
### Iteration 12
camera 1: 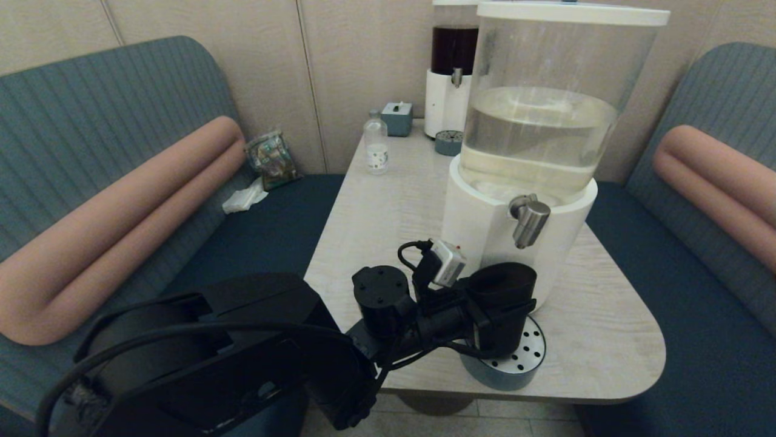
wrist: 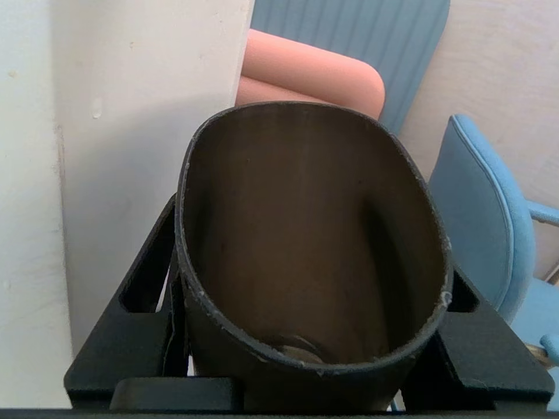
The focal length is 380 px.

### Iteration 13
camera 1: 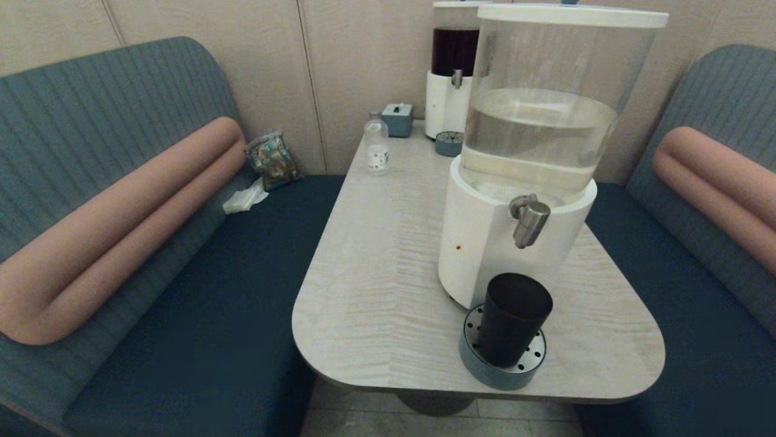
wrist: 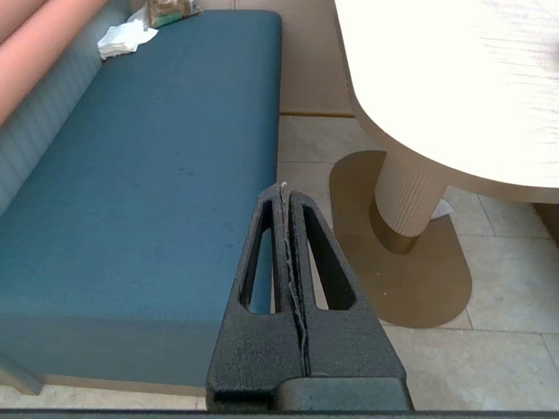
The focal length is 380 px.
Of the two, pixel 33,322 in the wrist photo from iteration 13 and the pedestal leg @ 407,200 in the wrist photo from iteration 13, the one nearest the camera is pixel 33,322 in the wrist photo from iteration 13.
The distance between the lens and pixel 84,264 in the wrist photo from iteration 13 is 0.610 metres.
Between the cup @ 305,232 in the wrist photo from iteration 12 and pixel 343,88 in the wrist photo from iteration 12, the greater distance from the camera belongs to pixel 343,88 in the wrist photo from iteration 12.
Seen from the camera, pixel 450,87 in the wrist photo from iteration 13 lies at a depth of 0.457 metres.
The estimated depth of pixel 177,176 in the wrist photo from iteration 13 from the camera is 0.756 metres.
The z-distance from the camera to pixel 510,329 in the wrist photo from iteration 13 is 1.136 metres.
